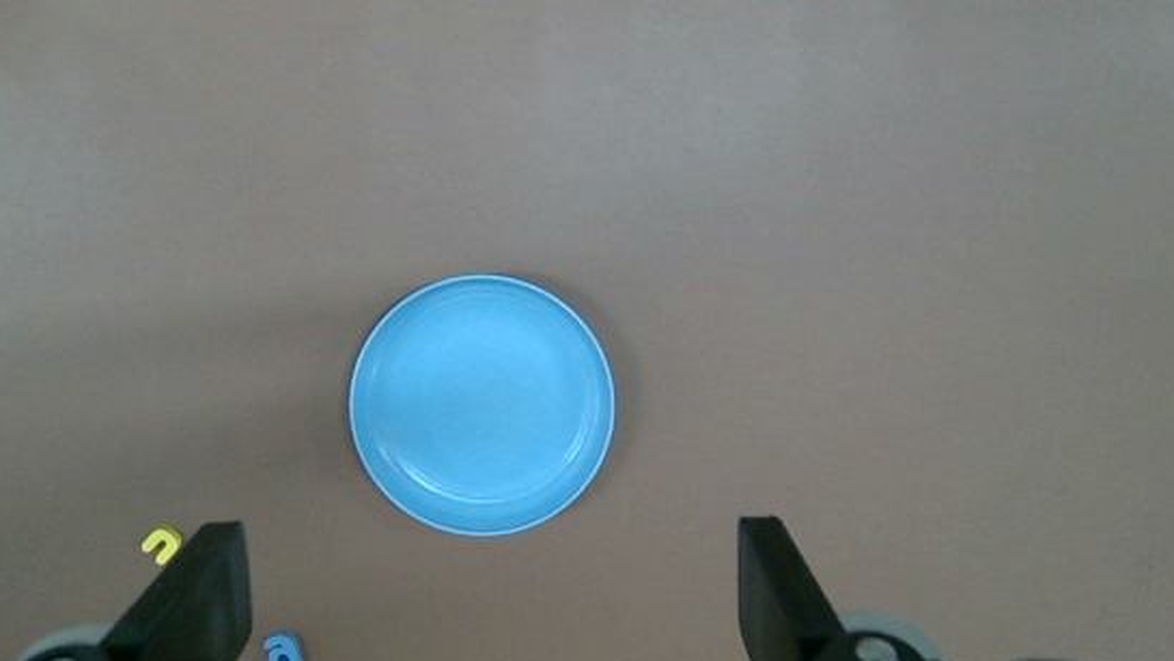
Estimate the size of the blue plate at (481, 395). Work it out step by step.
Physical size ≈ 19.7 cm
Opposite edges: (350, 405), (612, 405)
Size in the image = 612 − 350 = 262 px
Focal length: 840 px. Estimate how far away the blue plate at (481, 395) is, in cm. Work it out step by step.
Depth = focal length × physical size / size in the image = 840 × 19.7 / 262 = 63.2 cm
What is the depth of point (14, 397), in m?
0.642
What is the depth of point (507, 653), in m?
0.655
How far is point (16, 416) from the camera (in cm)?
64.3
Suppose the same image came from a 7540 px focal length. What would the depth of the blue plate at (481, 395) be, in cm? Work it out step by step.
Depth = focal length × physical size / size in the image = 7540 × 19.7 / 262 = 566.9 cm
